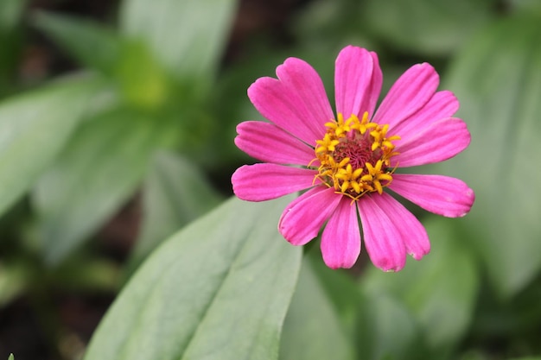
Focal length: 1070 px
1. How wide is the out-of-focus leaf @ [92, 178] where the fingers would close on it (inches)?
Best guess: 1.0 in.
2. How wide is the pink flower where the fingers would close on it (inches)?
Best guess: 2.2 in.
3. Where along the depth axis is the out-of-focus leaf @ [92, 178], counting from the camera (inches)?
Approximately 13.8 in.
